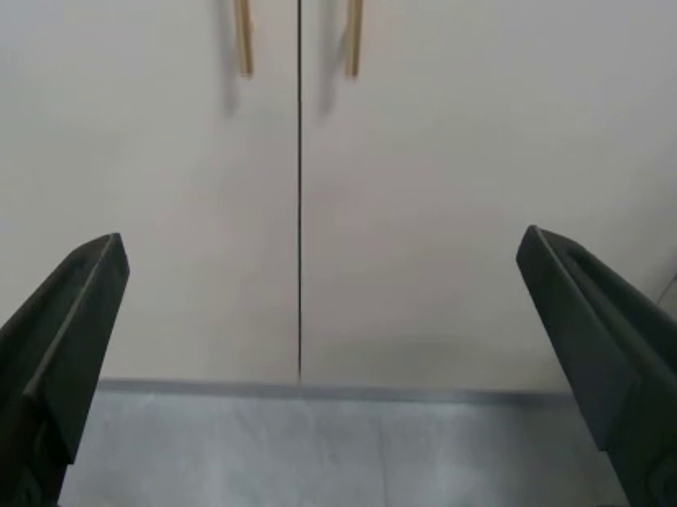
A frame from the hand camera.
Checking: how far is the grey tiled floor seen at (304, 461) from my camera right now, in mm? It's roughly 739 millimeters from the lens.
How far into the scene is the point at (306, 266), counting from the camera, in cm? The camera is 57.8 centimeters from the point at (306, 266).
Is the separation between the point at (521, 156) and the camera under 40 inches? yes
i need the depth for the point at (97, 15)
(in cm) Looks like 39.5 centimeters.
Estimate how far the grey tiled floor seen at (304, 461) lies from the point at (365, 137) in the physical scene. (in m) Straight line: 0.478 meters.
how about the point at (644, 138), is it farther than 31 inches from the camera no
